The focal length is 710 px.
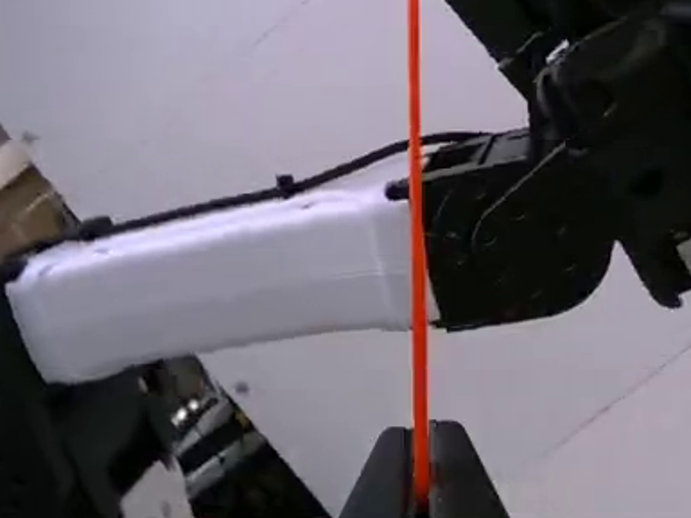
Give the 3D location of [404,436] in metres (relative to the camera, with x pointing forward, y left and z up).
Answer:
(0.088, -0.007, -0.022)

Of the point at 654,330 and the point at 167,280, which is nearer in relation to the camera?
the point at 167,280

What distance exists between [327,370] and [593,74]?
0.770m

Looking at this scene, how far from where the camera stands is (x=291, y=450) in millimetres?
911

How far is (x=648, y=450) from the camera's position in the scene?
718mm

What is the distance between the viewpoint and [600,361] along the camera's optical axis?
0.836 meters

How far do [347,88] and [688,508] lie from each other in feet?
1.819

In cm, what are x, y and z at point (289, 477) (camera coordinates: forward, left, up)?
(191.5, 14.0, -56.9)

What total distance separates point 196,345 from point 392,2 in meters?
0.599

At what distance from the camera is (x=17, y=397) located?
0.312m

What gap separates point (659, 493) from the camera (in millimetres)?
652

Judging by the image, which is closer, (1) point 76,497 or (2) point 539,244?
(2) point 539,244

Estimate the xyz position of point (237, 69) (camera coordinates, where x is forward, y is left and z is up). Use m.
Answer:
(0.821, 0.124, 0.222)

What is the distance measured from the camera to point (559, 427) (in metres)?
0.859

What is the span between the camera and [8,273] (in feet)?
1.022

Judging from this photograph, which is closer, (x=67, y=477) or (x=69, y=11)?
(x=67, y=477)

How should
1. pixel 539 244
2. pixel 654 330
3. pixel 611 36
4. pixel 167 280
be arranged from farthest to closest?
1. pixel 654 330
2. pixel 167 280
3. pixel 539 244
4. pixel 611 36

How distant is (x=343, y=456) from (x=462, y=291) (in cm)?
70.4

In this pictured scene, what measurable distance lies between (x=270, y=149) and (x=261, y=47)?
0.118 metres

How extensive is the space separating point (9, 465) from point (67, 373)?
0.048 metres

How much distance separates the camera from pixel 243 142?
2.749 feet

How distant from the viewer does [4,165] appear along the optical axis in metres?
2.908

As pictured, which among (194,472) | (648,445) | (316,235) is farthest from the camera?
(194,472)
